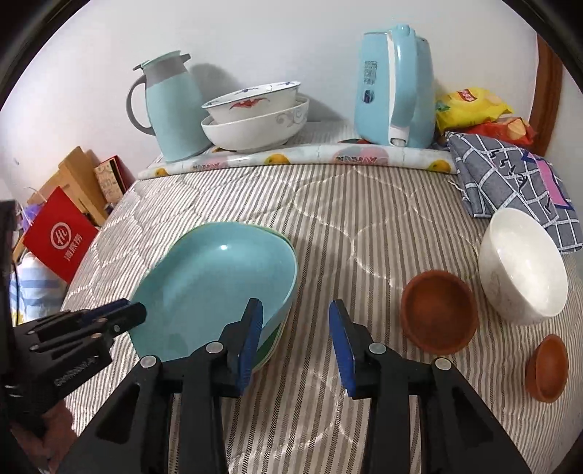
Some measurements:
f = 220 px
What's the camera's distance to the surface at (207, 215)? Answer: 11.3 in.
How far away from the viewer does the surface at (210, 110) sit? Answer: 11.5 in.
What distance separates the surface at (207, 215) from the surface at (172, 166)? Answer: 7.0 in.
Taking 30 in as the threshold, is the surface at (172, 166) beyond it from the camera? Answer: No.
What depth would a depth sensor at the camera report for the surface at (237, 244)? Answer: 7.8 in.
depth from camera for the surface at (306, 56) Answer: 12.7 in.
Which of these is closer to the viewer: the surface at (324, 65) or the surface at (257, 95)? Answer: The surface at (257, 95).
